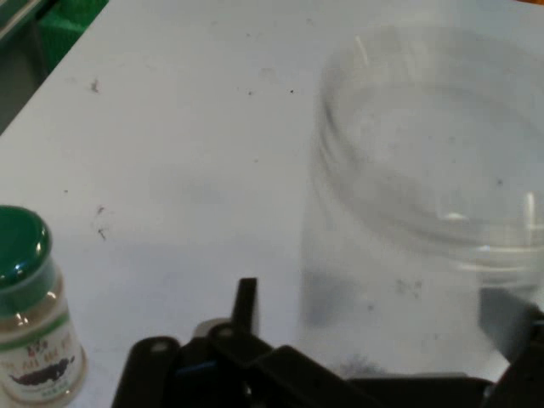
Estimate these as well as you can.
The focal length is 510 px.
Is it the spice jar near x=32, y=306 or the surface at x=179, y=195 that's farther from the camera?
surface at x=179, y=195
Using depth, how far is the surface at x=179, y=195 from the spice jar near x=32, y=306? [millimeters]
162
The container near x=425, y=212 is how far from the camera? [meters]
0.355
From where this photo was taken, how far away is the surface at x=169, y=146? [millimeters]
375
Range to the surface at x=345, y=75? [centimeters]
46.2
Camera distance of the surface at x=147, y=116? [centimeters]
39.6
